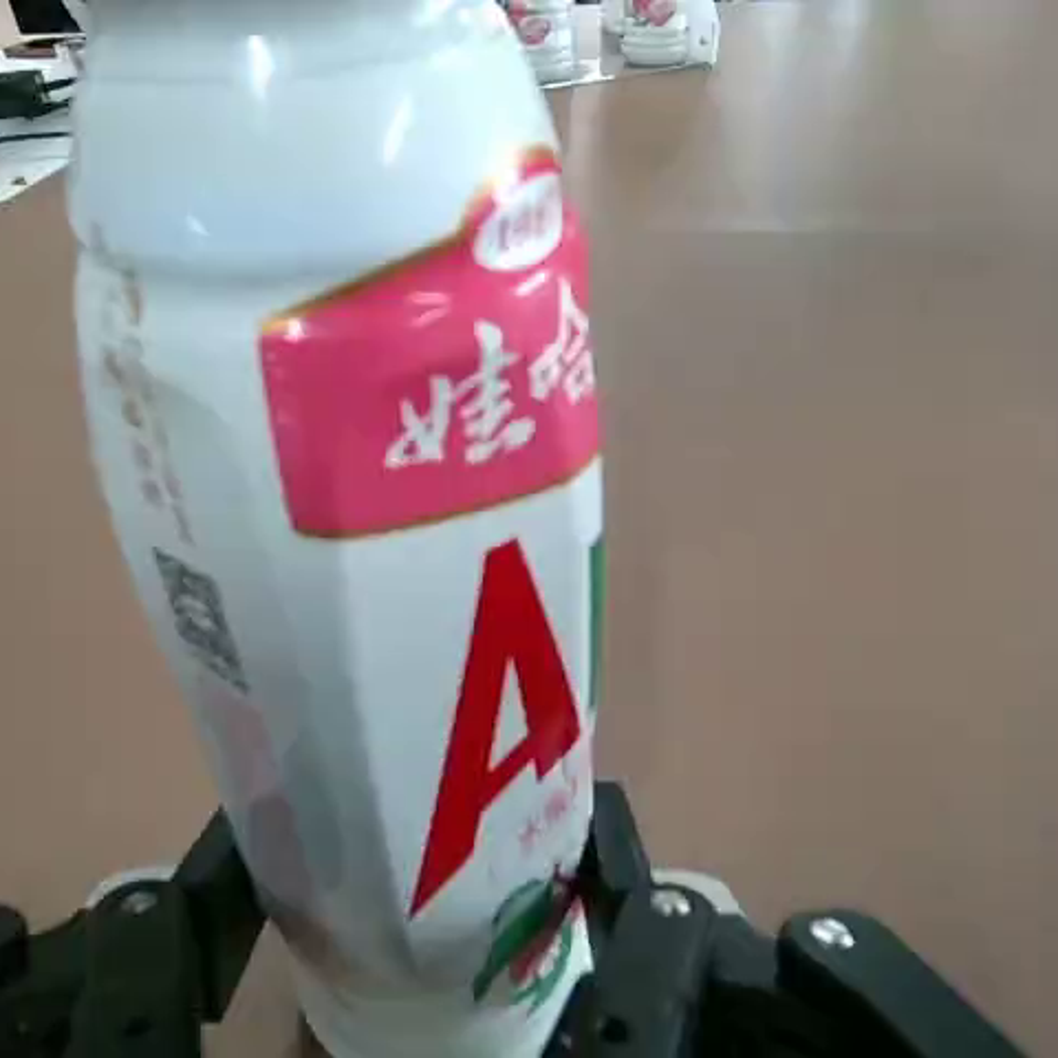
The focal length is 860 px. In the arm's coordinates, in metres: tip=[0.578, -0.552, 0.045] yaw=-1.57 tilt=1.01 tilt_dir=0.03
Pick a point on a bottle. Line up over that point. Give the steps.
Bottle: at (333, 336)
Where the gripper would land: (454, 935)
Offset right in the picture ≈ 0.005 m, ignoring height (the point only appears left of the landing spot because of the viewpoint)
Offset up in the picture ≈ -0.030 m, ignoring height (the point only appears above the landing spot because of the viewpoint)
Picture right, in the arm's axes = (cos(yaw), sin(yaw)) = (cos(-1.57), sin(-1.57)) = (0.001, -1.000)
Picture up, in the arm's axes = (-sin(yaw), cos(yaw)) = (1.000, 0.001)
Move = offset right · picture right + offset up · picture up = 0.005 · (0.001, -1.000) + (-0.030) · (1.000, 0.001) = (-0.030, -0.005) m
Target = tip + move = (0.578, -0.552) + (-0.030, -0.005) = (0.548, -0.557) m
Distance to move = √((-0.030)² + (-0.005)²) = 0.030 m
Lined up before moving (within 0.02 m)? 0.030 ≥ 0.02, so no
